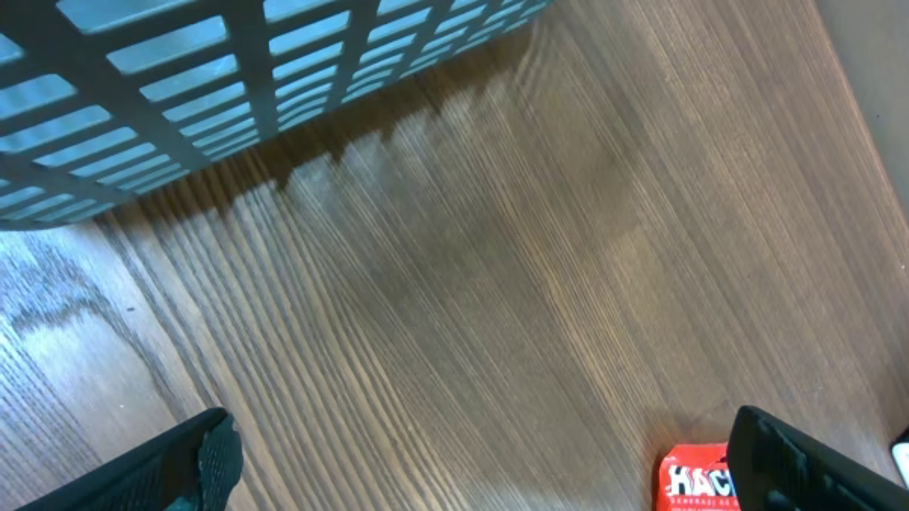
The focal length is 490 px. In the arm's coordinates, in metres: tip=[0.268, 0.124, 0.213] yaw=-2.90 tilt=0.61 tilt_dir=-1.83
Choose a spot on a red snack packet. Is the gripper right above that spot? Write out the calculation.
Red snack packet: at (698, 507)
Where the gripper would land: (367, 337)
Offset right in the image ≈ 0.239 m
Offset up in the image ≈ -0.126 m
Image right, in the arm's axes = (cos(yaw), sin(yaw)) = (cos(-2.90), sin(-2.90)) = (-0.971, -0.239)
Image up, in the arm's axes = (-sin(yaw), cos(yaw)) = (0.239, -0.971)
Move = offset right * image right + offset up * image up = 0.239 * (-0.971, -0.239) + (-0.126) * (0.239, -0.971) = (-0.262, 0.065) m
New position = tip + move = (0.268, 0.124) + (-0.262, 0.065) = (0.006, 0.189) m
Length of the move = sqrt((-0.262)^2 + 0.065^2) = 0.270 m
Lined up (within 0.02 m)? 0.270 >= 0.02, so no
